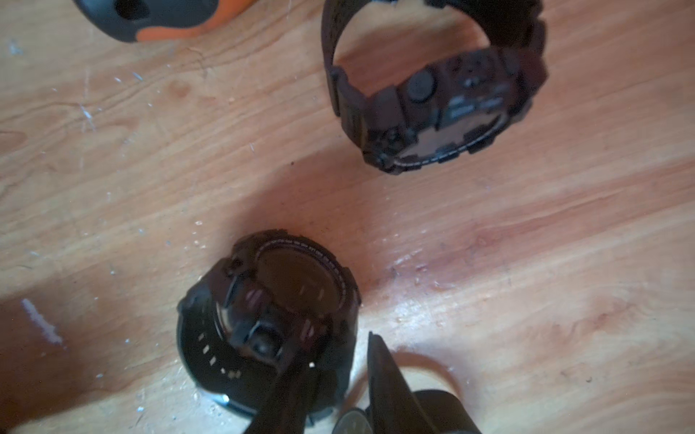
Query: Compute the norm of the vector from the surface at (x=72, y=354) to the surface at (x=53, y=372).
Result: 1.5 cm
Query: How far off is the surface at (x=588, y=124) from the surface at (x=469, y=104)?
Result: 9.8 cm
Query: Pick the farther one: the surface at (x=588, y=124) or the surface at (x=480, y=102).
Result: the surface at (x=588, y=124)
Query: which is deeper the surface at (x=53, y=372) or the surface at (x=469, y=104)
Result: the surface at (x=53, y=372)
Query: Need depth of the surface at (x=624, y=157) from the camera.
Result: 11.5 cm
